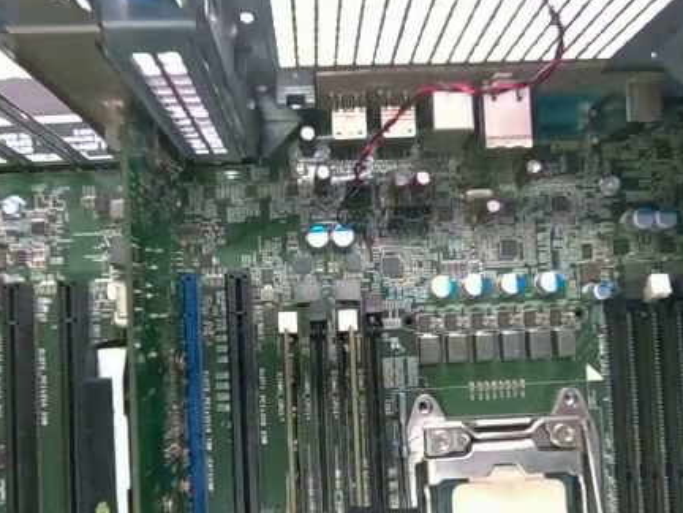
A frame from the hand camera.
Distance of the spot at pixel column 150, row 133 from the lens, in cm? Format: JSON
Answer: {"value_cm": 19.0}
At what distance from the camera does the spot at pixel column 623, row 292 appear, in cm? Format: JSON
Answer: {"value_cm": 22.8}
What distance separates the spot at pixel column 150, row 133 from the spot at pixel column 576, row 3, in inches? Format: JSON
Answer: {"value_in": 5.0}
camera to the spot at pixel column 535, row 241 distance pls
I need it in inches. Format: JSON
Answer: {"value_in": 9.5}
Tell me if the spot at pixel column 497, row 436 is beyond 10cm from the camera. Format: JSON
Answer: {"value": true}
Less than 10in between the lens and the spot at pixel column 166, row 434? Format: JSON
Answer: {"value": true}
